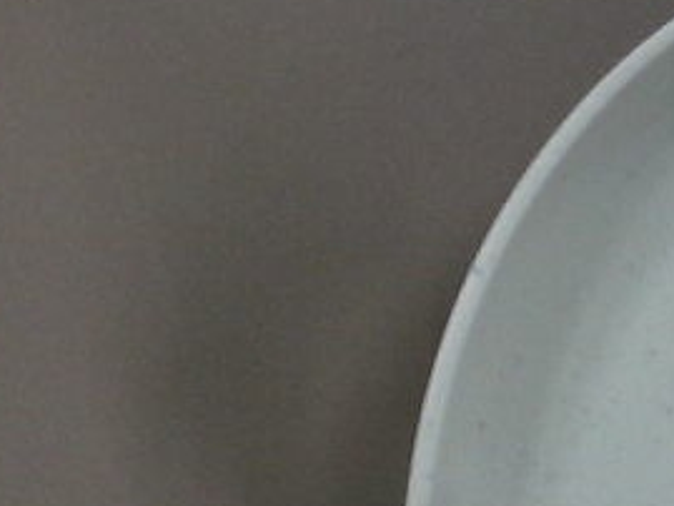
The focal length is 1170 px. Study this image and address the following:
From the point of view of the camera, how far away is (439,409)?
0.602 ft

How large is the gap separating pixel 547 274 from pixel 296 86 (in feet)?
0.165

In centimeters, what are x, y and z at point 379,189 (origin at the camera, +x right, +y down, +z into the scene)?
(0.7, -1.0, 18.7)

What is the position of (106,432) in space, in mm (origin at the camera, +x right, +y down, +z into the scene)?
(-34, 26, 177)

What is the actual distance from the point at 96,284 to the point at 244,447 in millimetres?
33

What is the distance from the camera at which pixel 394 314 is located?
186 millimetres

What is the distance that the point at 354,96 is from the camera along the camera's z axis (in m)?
0.187

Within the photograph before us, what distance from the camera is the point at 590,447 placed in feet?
0.617

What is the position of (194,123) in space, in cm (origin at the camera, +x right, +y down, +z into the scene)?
(-2.2, -2.0, 18.3)

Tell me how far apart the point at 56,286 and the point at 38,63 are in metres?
0.034

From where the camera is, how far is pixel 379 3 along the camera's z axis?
0.189 meters

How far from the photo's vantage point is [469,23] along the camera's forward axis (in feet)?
0.628

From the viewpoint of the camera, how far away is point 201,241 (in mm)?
182

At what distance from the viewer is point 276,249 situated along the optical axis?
18.3 cm

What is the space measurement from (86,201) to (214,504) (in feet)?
0.161

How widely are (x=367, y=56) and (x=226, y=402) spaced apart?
59 mm

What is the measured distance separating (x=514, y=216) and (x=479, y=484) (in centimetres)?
4.3

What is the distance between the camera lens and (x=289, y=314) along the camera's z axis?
18.3 centimetres
